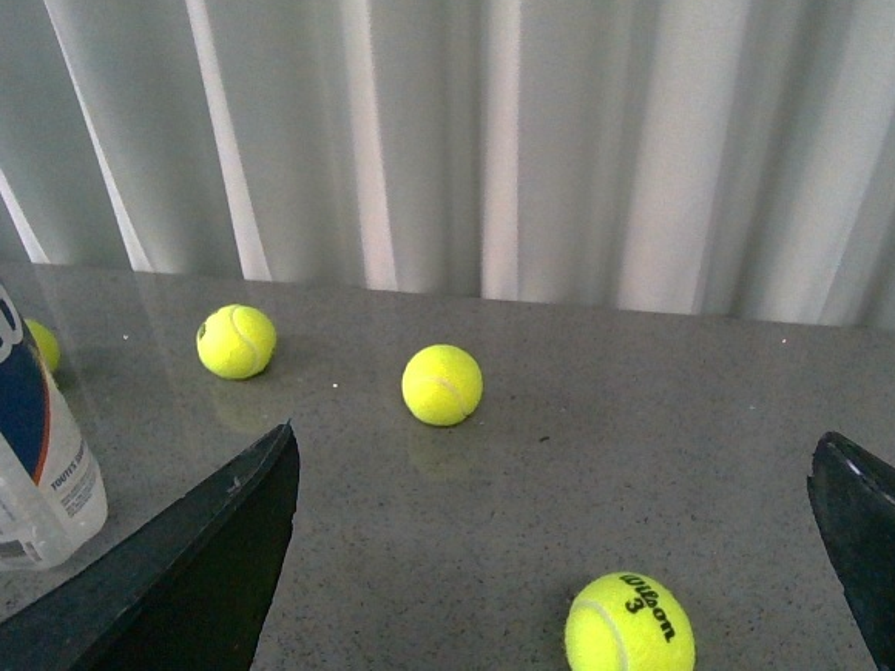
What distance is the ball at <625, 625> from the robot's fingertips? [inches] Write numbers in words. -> Ten inches.
